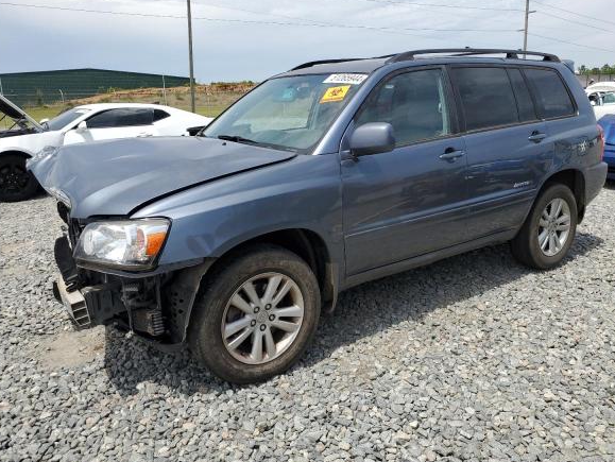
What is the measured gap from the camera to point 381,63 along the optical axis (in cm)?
353

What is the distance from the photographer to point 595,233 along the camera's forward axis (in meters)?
5.77

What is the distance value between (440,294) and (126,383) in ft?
8.09

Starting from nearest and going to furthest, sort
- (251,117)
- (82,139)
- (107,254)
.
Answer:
(107,254)
(251,117)
(82,139)

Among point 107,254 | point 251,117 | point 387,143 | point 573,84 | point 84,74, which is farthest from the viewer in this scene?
point 84,74

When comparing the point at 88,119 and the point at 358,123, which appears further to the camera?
the point at 88,119

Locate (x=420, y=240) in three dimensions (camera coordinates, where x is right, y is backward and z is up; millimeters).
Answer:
(789, -3561, -67)

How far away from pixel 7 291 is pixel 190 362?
2.12 metres

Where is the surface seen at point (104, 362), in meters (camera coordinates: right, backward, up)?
(-1.27, -3.19, -0.82)

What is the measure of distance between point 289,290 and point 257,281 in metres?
0.21

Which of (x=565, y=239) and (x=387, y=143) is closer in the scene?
(x=387, y=143)

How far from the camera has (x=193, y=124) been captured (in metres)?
9.41

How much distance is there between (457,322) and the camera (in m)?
3.70

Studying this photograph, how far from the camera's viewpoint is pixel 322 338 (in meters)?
3.49

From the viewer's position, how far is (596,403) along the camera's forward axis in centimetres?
277

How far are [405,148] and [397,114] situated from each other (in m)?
0.25

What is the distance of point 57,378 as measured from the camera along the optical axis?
3.02 metres

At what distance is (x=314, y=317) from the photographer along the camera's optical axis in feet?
10.2

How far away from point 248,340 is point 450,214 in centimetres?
172

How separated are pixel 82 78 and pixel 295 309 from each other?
4524 cm

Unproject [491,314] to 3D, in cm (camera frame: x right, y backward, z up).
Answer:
(137, -381, -63)

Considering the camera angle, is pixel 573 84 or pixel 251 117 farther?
pixel 573 84

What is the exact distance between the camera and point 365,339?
3.48m
